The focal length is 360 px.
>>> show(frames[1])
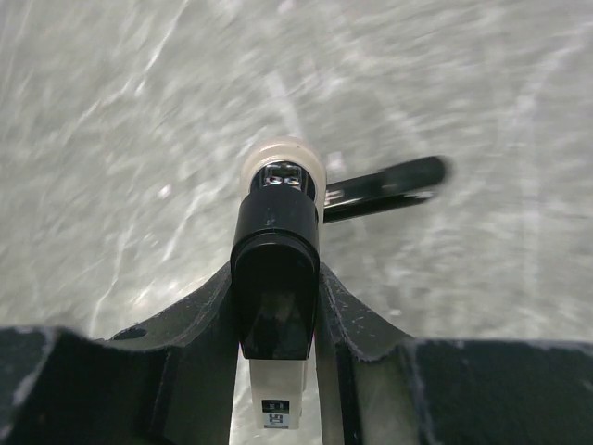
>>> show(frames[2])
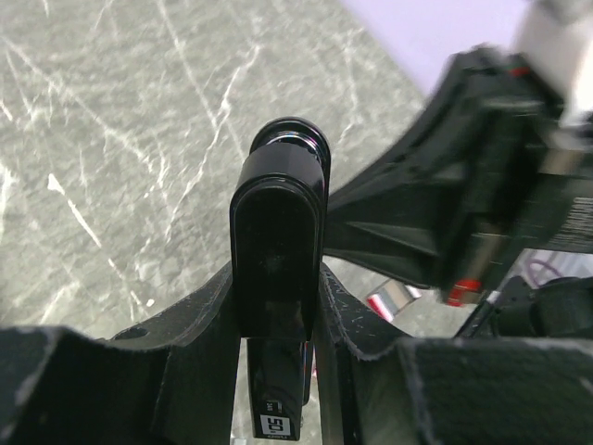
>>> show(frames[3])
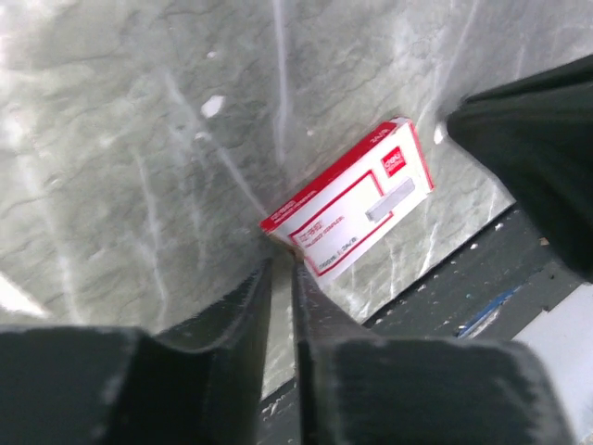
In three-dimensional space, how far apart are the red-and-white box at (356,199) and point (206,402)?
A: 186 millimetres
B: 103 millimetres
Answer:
B
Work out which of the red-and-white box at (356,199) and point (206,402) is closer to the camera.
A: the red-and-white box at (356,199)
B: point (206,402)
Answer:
B
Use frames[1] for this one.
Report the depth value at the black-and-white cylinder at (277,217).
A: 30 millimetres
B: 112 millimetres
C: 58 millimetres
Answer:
B
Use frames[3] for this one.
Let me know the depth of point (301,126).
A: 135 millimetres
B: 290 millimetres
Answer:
A
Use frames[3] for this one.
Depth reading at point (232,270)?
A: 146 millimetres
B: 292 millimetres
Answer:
A
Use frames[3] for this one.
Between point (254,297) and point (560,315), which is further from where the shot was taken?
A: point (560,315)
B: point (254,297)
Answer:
A
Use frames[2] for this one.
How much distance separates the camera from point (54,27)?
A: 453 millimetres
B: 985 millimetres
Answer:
A
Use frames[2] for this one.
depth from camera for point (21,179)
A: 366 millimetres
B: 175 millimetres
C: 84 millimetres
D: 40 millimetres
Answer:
A
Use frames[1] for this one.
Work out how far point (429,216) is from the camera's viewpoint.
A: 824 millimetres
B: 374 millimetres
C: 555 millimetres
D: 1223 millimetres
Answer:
B
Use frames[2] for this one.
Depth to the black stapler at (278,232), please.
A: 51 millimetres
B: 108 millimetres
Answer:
B
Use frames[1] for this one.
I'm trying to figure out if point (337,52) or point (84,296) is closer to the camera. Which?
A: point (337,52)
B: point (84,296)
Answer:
B
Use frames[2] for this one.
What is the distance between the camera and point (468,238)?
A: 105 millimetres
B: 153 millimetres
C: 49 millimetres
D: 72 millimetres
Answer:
B
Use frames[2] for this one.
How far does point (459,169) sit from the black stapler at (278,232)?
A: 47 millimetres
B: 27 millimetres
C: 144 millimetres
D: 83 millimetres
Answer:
D
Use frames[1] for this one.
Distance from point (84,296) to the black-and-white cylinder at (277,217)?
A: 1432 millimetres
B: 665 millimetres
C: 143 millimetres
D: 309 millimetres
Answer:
D
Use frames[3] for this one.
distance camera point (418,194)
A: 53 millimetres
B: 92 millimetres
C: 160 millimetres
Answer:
C
